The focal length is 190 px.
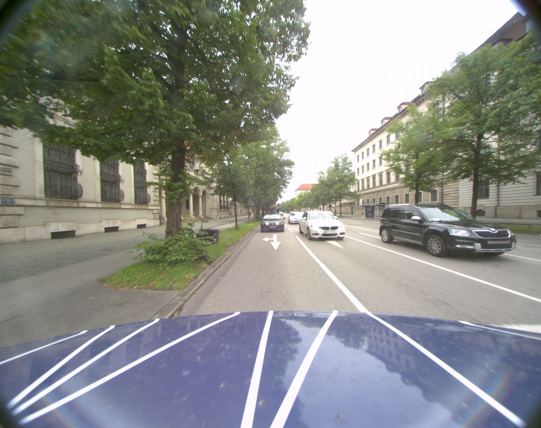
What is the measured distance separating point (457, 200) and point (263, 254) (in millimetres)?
32251

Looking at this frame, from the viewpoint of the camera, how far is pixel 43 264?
603 centimetres

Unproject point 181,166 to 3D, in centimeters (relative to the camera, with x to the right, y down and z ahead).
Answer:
(-260, -143, 550)

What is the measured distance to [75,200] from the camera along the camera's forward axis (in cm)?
1110

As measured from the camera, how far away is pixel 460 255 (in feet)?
20.9

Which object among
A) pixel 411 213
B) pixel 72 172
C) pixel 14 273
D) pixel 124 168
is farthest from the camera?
pixel 72 172

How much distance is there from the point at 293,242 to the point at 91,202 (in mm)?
13040

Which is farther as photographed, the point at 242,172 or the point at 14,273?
the point at 242,172

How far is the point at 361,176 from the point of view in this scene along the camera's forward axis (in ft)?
182

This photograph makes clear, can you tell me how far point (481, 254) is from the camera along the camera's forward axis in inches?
233

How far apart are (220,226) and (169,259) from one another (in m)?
15.8

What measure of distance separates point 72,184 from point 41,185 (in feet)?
5.06

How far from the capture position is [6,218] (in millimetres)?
8278

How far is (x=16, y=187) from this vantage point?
8555 millimetres

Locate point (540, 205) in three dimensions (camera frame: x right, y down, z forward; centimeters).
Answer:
(2540, -96, 1795)

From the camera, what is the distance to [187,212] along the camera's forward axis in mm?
36259

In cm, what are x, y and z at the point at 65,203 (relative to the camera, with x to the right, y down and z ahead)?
(-1139, -70, 1049)

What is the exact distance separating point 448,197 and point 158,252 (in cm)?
3688

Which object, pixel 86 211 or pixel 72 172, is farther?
pixel 86 211

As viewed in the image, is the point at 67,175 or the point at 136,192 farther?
the point at 136,192

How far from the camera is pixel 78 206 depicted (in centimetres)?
1119

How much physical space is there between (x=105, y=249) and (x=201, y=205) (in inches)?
1076

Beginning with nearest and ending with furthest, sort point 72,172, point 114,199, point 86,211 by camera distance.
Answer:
1. point 72,172
2. point 86,211
3. point 114,199
